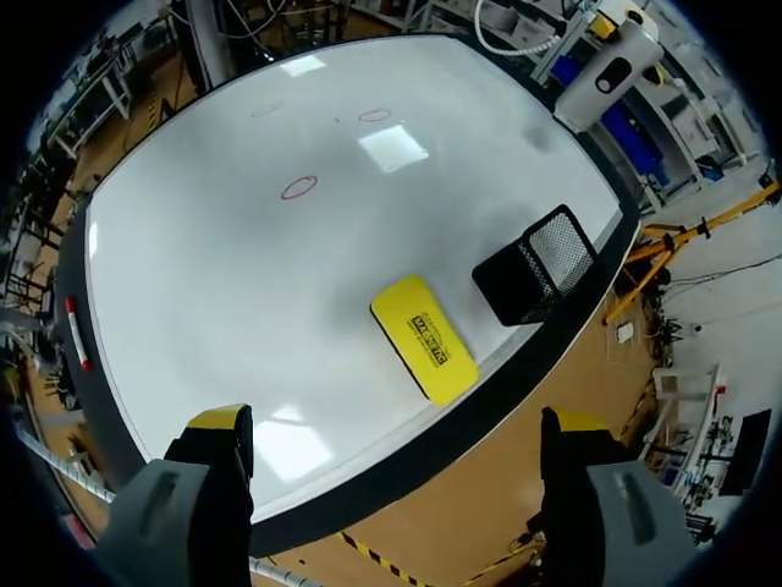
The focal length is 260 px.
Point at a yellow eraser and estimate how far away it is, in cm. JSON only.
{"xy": [406, 311], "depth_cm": 21.2}
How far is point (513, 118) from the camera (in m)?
0.33
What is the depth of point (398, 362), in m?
0.23
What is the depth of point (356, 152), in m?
0.26
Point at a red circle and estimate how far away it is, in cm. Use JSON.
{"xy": [310, 180], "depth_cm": 24.5}
